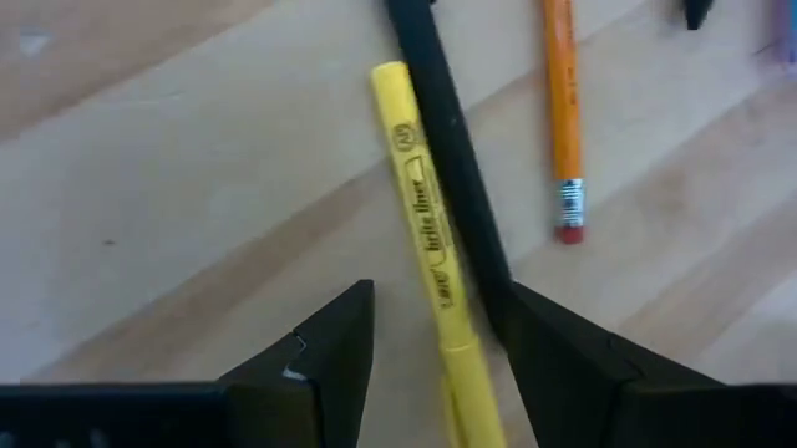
Q: How far must the jaws travel forward to reach the level of the orange pencil (mm)?
A: 28 mm
Q: left or right of the jaws: the yellow pen
A: Right
Q: Test item: indicate whether the orange pencil is located left or right of the gripper.
A: Right
